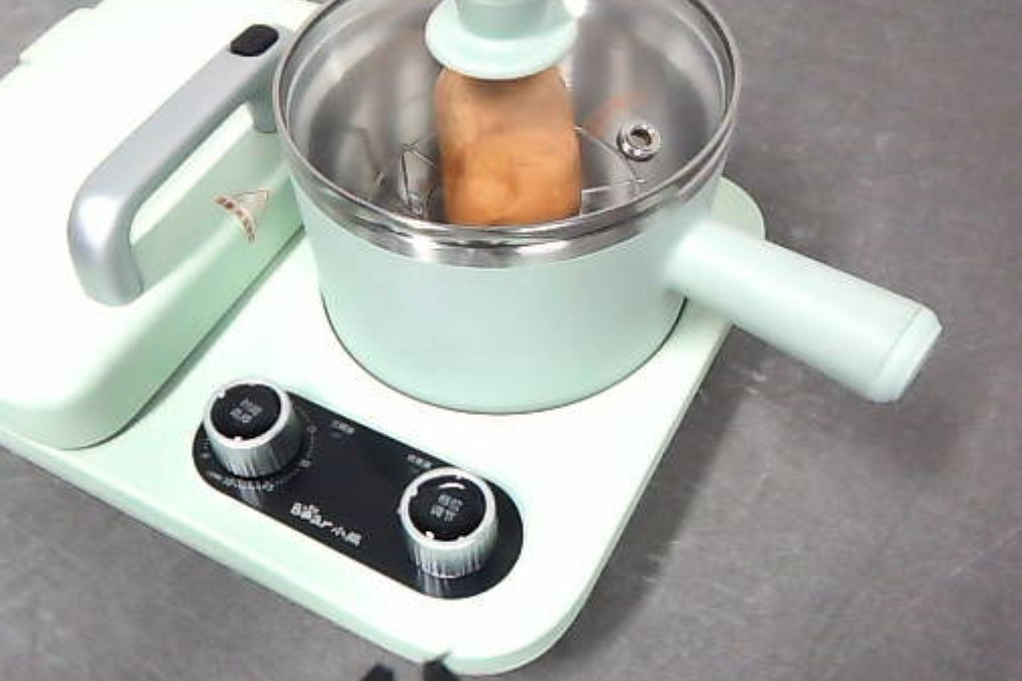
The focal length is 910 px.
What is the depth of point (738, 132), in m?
0.507
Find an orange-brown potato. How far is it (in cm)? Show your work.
Location: (505, 134)
Edge pixels: (440, 150), (575, 139)
Size in pixels = √((575 − 440)² + (150 − 139)²) = 135 px
True size ≈ 4.7 cm
Depth = focal length × true size / size in pixels = 910 × 4.7 / 135 = 31.7 cm
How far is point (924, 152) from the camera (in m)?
0.484
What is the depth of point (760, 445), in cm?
39.8
